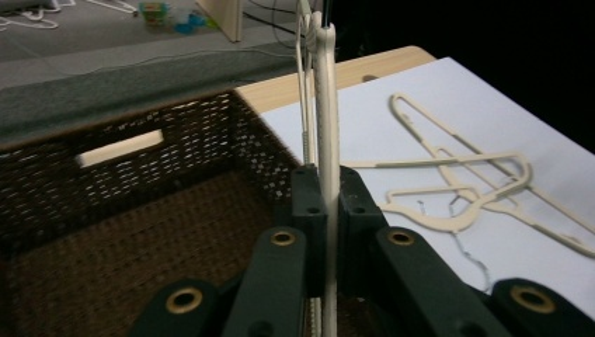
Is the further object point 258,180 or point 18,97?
point 18,97

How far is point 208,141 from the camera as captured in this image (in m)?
0.366

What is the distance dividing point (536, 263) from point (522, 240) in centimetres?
3.3

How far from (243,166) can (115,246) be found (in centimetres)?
16.2

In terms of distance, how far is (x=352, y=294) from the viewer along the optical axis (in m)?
0.084

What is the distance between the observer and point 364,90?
1.942ft

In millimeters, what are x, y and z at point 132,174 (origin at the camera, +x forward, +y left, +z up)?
(334, 182, -7)

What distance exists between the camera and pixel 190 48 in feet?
5.608

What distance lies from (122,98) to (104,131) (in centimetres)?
128.6

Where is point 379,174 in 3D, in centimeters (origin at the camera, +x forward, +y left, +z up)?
(46.1, -12.4, -0.9)

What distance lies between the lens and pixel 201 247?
1.086ft

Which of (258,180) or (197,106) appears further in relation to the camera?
(258,180)

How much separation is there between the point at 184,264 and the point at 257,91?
35.4 centimetres

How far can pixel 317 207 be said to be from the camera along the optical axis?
8.3 centimetres

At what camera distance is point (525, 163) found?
520mm

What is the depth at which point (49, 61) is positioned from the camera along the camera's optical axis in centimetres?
143.4

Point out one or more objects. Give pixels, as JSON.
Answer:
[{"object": "slot handle", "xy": [118, 148]}]

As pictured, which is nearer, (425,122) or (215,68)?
(425,122)
